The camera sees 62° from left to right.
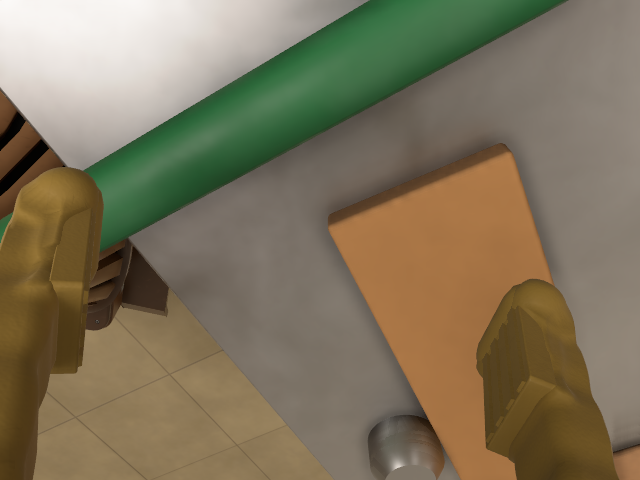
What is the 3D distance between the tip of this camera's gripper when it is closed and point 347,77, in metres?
0.06

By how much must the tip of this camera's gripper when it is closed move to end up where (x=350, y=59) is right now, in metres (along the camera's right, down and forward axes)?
(0.012, -0.059, 0.013)

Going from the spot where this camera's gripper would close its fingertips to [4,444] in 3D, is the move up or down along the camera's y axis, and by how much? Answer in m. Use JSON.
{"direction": "down", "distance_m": 0.016}

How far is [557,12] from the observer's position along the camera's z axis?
0.556 feet

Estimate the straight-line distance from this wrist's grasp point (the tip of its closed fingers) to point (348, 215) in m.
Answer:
0.06

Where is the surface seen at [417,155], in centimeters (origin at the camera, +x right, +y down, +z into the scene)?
(3.6, -3.1, 19.3)

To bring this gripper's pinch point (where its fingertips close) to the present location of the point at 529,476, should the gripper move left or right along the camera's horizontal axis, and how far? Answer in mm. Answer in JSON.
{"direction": "right", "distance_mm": 43}

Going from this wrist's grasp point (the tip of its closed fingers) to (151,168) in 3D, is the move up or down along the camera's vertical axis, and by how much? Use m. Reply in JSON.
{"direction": "up", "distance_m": 0.031}

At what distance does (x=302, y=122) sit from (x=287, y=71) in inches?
0.60

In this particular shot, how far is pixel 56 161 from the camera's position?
0.67 meters

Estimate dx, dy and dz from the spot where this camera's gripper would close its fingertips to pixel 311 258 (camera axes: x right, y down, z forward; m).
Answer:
(0.000, -0.001, 0.079)

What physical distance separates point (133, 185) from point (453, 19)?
108mm

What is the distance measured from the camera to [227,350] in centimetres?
23.8

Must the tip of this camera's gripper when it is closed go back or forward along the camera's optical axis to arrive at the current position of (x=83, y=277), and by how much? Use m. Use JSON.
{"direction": "back", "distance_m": 0.043}

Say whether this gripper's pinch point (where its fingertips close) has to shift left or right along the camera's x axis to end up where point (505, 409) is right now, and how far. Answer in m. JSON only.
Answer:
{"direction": "right", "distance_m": 0.042}

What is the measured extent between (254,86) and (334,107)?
2.5 cm

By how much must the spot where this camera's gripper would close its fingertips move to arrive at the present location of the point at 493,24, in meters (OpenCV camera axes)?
(0.051, -0.068, 0.010)

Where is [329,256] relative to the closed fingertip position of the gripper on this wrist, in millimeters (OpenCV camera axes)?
(7, -2, 79)

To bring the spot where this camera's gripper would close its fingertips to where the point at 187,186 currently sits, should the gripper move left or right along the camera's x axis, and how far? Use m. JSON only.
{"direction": "left", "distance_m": 0.039}

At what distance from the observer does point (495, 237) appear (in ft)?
0.64
